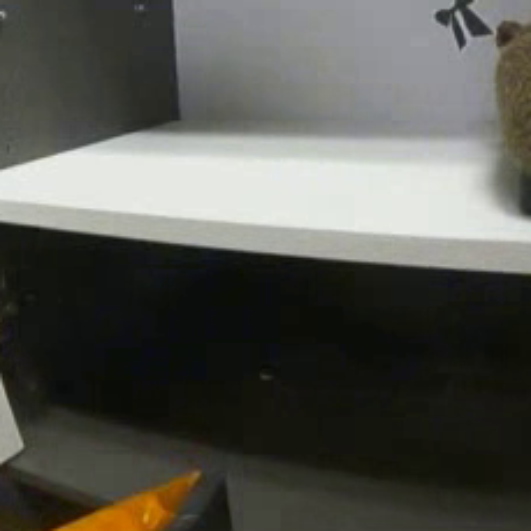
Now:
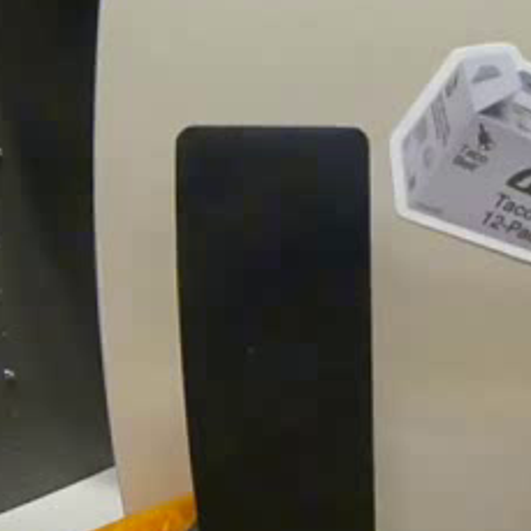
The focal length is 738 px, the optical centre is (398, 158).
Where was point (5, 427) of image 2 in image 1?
out of view
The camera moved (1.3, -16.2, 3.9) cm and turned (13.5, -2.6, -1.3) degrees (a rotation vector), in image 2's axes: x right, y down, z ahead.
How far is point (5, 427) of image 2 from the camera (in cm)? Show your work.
Match in image 1: out of view, so can't triangulate
Depth by eye ≈ 39.4 cm
